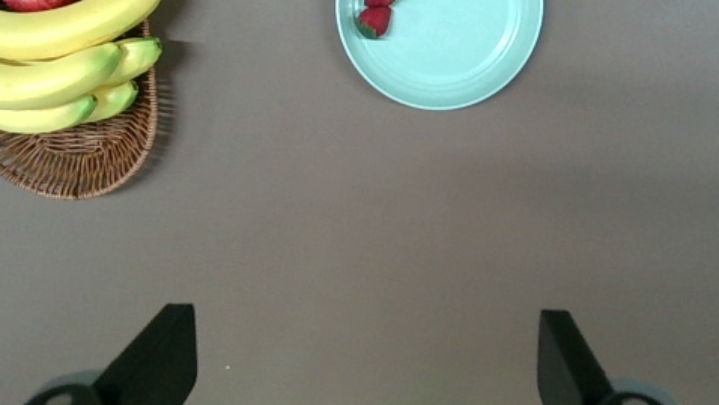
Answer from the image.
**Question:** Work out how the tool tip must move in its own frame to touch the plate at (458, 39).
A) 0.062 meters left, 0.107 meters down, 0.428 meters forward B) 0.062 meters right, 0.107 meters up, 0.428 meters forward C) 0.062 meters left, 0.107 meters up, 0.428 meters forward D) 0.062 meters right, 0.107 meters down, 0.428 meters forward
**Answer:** B)

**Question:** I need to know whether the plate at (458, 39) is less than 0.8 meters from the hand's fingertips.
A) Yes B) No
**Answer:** A)

